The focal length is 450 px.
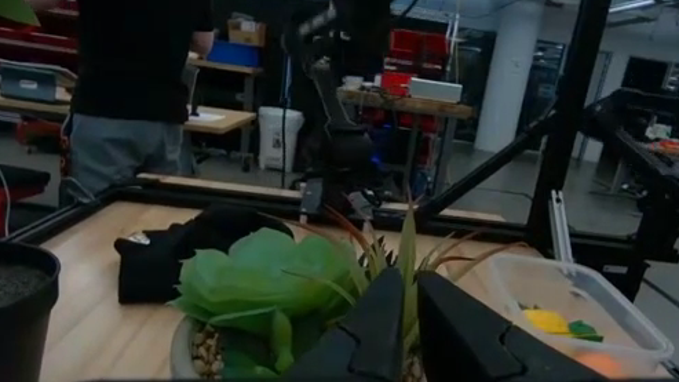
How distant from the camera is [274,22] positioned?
3834mm

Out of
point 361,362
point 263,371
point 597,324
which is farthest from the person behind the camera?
point 597,324

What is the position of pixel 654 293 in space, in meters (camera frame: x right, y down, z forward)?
(2.223, 0.715, 2.929)

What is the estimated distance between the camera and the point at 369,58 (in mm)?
628

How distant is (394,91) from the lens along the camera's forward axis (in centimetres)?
228.5

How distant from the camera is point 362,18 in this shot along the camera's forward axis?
1.785ft

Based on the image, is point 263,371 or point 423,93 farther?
point 423,93

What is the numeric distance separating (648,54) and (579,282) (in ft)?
18.779

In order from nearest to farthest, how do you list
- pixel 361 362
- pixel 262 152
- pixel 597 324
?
pixel 361 362, pixel 597 324, pixel 262 152

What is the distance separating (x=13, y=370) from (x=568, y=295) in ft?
1.647

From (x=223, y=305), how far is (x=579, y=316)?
41.6cm

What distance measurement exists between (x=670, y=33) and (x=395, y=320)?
6287mm

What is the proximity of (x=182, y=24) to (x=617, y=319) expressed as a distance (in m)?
1.232

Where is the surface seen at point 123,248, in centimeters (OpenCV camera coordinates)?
(-24.7, 6.7, 52.5)

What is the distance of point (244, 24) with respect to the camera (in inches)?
151.96

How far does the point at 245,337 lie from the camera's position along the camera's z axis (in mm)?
189

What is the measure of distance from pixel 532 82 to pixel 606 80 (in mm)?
892

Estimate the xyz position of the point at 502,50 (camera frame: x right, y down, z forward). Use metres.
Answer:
(1.823, -1.568, 4.951)

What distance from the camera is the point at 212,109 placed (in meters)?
2.627

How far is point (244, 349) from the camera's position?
18.6cm

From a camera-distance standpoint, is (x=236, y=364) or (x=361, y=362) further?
(x=236, y=364)

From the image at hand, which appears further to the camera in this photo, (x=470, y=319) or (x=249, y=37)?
(x=249, y=37)

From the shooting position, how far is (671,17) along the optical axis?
15.734 ft
